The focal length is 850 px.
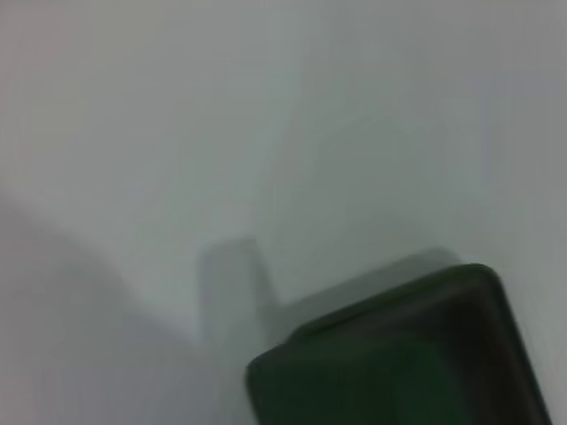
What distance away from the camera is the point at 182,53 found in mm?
256

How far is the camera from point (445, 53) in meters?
0.27

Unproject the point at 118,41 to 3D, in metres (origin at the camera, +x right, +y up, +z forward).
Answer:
(-0.048, 0.050, 0.253)

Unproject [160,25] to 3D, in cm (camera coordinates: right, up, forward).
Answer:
(-3.6, 5.5, 25.5)

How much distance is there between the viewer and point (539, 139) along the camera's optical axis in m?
0.28

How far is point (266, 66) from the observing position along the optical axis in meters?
0.26

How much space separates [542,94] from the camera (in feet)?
0.90

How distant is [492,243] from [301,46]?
0.289 feet

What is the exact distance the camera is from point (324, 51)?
261 mm

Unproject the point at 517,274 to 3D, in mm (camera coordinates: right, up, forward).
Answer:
(76, -20, 278)

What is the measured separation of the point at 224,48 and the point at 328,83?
33 millimetres

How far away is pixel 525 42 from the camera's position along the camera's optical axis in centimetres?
27.4

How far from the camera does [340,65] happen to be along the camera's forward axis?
26.2 centimetres

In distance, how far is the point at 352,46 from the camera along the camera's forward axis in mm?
262
